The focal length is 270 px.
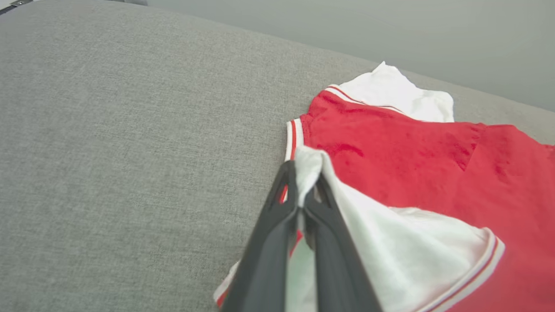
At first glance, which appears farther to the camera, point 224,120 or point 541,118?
point 541,118

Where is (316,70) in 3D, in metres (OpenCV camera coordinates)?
(0.047, -0.106, 0.330)

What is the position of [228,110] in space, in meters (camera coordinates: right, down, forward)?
(-0.046, -0.043, 0.258)

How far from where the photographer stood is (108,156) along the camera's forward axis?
208 millimetres

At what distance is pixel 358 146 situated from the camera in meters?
0.245

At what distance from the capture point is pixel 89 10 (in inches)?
12.99

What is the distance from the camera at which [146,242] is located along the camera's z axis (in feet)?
0.591

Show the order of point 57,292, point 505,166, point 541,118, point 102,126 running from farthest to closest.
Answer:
point 541,118
point 505,166
point 102,126
point 57,292

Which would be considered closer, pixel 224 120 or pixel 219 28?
pixel 224 120

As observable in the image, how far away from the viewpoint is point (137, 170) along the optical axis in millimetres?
207

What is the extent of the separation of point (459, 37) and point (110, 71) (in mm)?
643

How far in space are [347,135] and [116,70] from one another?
0.757ft

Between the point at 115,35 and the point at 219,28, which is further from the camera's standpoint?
the point at 219,28

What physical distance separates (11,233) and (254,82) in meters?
0.226

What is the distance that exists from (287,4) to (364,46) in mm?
193

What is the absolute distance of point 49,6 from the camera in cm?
32.6

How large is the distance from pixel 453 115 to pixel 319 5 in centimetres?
35.5

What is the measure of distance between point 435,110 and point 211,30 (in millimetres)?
291

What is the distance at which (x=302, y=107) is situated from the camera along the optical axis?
0.280 meters

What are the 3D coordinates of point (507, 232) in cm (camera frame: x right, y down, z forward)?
(20.8, 6.9, 23.2)

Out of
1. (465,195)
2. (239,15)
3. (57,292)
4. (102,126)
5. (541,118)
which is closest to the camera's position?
(57,292)

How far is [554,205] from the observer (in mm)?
260

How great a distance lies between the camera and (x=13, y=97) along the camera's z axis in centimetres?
22.7
